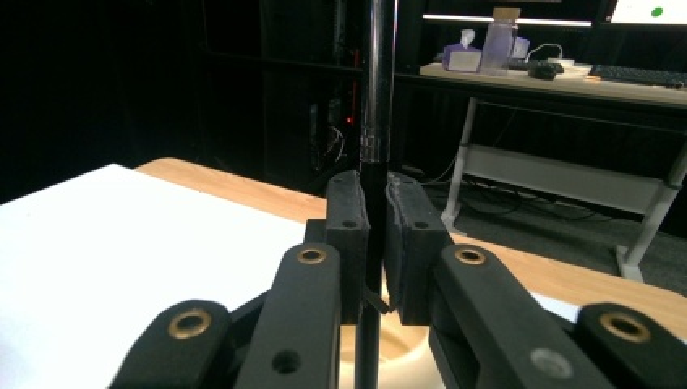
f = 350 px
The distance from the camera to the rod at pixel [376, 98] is 95 mm.
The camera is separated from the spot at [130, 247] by 393 mm.
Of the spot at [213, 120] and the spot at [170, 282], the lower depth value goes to the spot at [170, 282].
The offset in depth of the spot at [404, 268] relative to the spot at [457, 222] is -1643 mm.
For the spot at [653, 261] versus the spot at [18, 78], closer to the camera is the spot at [18, 78].
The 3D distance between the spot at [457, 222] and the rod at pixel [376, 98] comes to 1729 mm.
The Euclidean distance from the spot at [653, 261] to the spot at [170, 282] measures 1905 mm.
